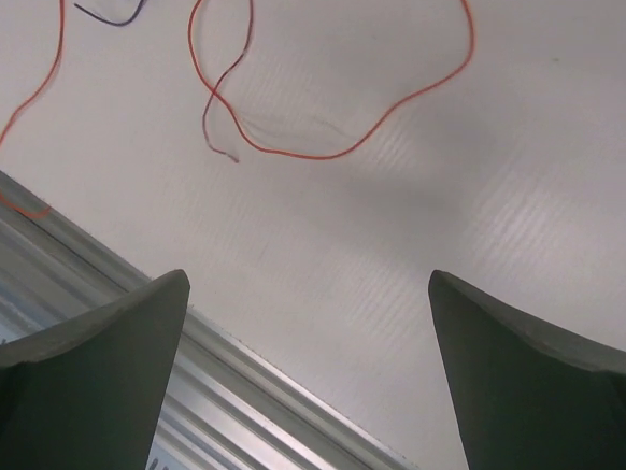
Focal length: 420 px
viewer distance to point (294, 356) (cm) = 30
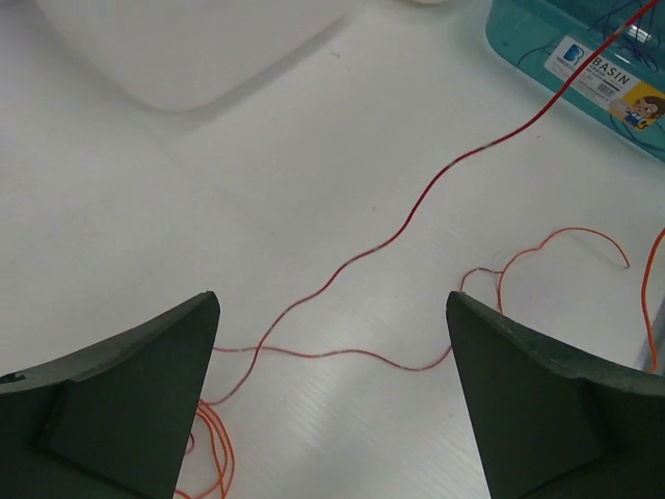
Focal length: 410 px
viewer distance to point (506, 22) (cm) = 44
